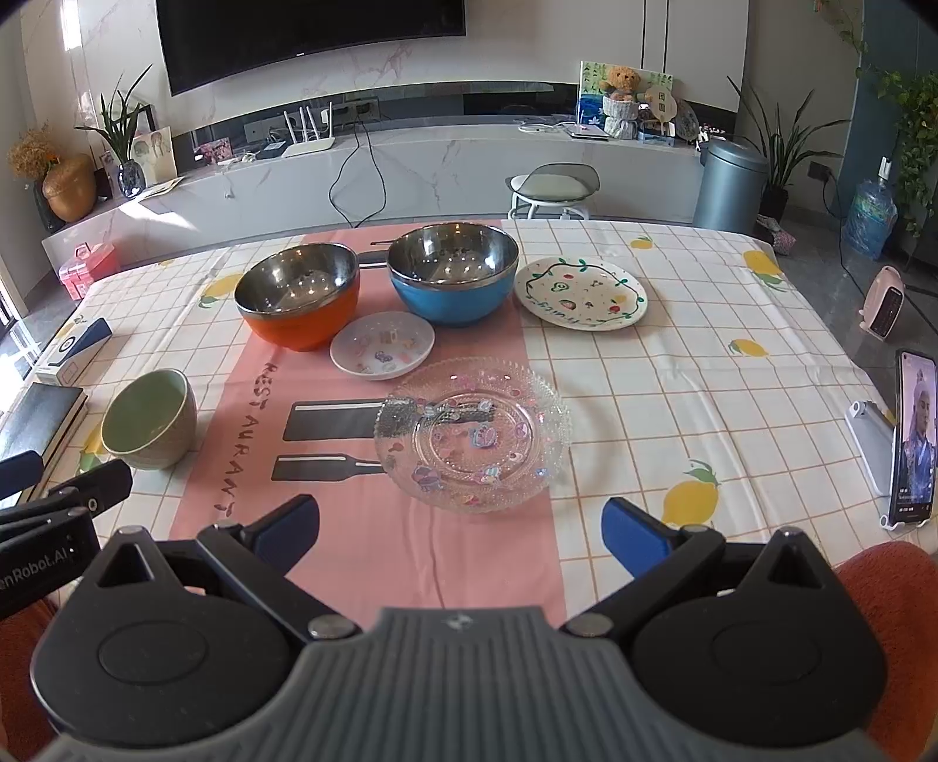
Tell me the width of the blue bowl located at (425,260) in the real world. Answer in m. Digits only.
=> 0.109
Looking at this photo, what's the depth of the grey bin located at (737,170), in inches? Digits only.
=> 43.8
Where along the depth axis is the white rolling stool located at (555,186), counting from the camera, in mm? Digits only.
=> 1194
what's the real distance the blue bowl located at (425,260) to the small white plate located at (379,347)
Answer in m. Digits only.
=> 0.104
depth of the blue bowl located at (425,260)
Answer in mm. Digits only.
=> 434
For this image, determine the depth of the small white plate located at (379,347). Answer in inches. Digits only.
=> 16.0
